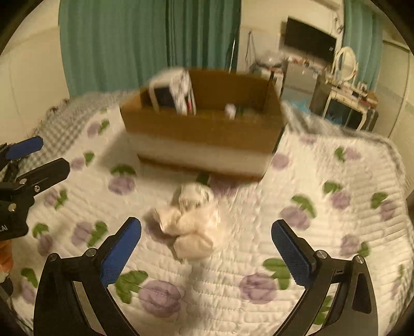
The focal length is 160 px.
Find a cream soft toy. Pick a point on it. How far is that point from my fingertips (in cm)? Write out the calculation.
Where the fingertips would meet: at (207, 217), depth ≈ 12.9 cm
Cream soft toy: at (191, 224), depth ≈ 15.8 cm
Forward = object depth - fingertip depth = 15.8 - 12.9 = 2.9 cm
Right of the fingertips ≈ -1.7 cm
Down from the fingertips ≈ 1.5 cm
Total distance = √(forward² + right² + down²) = √(2.9² + (-1.7)² + 1.5²) = 3.7 cm
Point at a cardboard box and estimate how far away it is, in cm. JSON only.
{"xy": [207, 134], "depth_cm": 17.9}
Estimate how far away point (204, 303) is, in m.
0.12
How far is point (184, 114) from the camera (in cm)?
16.4
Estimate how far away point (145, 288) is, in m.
0.13
